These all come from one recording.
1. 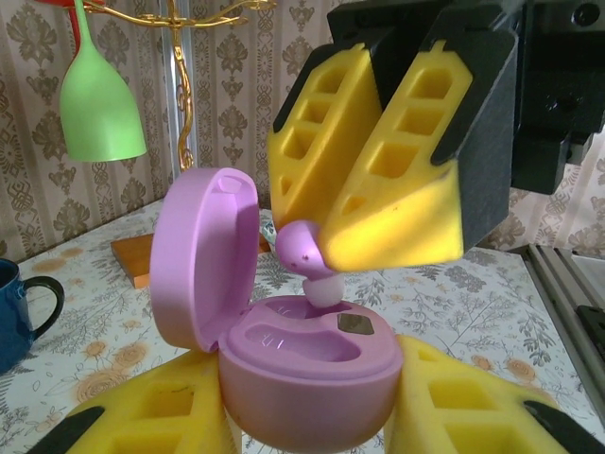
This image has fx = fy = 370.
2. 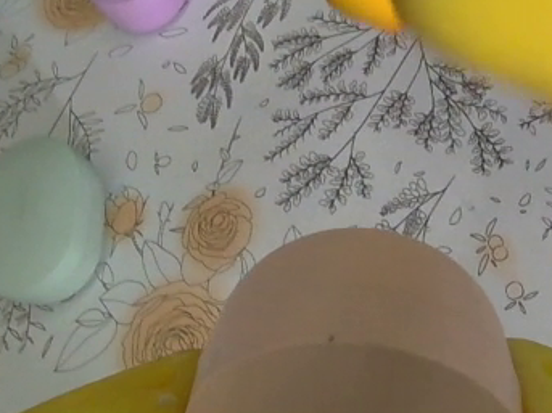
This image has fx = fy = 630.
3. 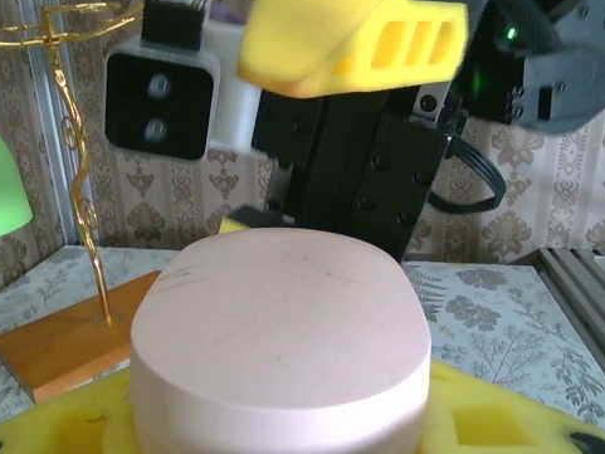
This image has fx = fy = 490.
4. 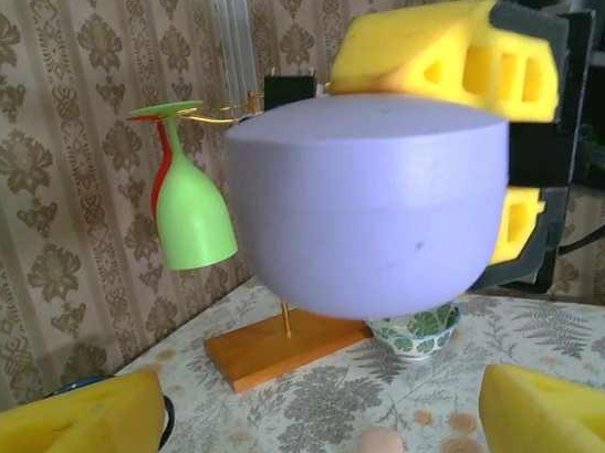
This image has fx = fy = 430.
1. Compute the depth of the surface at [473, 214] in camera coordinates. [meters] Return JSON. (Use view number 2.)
{"result_m": 0.206}
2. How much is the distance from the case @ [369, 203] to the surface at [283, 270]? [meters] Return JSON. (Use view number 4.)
{"result_m": 0.020}
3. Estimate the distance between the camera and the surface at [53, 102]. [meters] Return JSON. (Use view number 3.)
{"result_m": 0.724}
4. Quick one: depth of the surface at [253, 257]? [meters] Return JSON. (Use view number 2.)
{"result_m": 0.224}
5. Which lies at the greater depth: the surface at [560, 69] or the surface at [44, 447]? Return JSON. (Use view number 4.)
{"result": "surface at [560, 69]"}
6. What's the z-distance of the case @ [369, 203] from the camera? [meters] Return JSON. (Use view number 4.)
{"result_m": 0.063}
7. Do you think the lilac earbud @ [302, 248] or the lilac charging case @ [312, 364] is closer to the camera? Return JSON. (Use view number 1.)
{"result": "lilac charging case"}
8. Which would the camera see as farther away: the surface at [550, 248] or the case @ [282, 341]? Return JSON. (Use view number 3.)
{"result": "surface at [550, 248]"}
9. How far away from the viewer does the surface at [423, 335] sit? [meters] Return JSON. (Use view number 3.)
{"result_m": 0.063}
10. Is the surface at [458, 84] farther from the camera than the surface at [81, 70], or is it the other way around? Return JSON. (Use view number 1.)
{"result": "surface at [81, 70]"}
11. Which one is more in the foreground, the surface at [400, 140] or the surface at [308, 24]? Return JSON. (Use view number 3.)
{"result": "surface at [308, 24]"}
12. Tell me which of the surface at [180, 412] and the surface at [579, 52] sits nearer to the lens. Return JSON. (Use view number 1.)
{"result": "surface at [180, 412]"}
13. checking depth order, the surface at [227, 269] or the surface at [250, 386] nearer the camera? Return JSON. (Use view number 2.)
{"result": "surface at [250, 386]"}
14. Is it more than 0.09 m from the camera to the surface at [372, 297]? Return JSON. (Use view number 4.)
{"result": false}
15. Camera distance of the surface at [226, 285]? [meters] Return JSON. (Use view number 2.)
{"result_m": 0.224}
